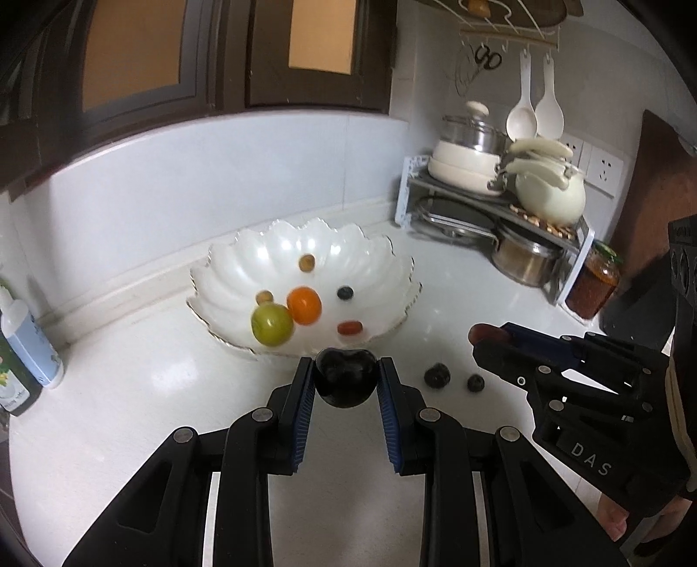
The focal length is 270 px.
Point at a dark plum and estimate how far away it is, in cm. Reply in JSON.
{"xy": [345, 377], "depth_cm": 10.5}
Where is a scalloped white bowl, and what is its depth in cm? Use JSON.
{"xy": [384, 248], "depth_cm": 38.7}
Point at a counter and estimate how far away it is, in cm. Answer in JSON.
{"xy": [131, 393], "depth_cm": 22.4}
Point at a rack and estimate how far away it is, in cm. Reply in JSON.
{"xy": [501, 205], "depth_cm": 42.8}
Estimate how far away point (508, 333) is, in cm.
14.5
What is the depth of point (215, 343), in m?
0.301
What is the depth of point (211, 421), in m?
0.222
